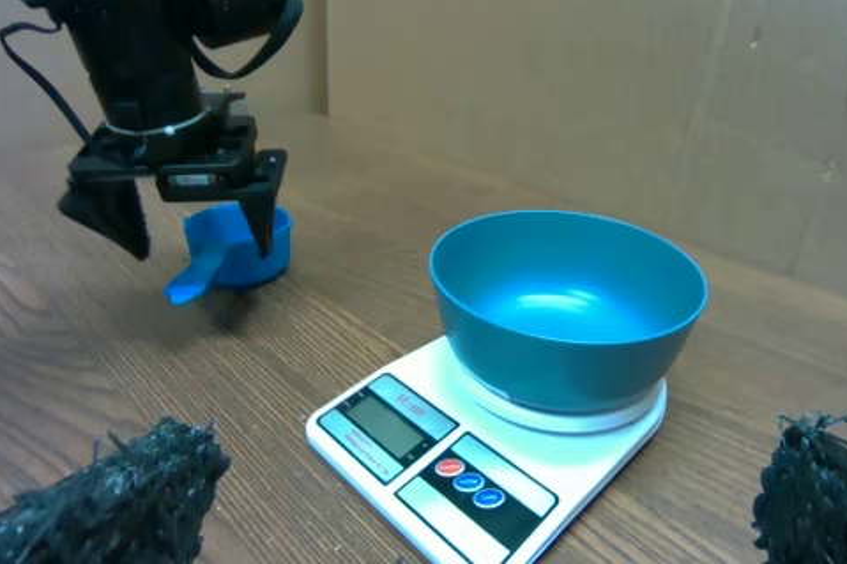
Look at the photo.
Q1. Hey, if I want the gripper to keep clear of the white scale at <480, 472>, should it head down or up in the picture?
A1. Up

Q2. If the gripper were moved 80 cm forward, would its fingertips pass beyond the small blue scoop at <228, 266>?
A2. Yes

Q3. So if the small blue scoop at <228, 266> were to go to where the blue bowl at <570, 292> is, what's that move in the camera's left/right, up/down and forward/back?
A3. Right 27.4 cm / down 1.8 cm / back 4.5 cm

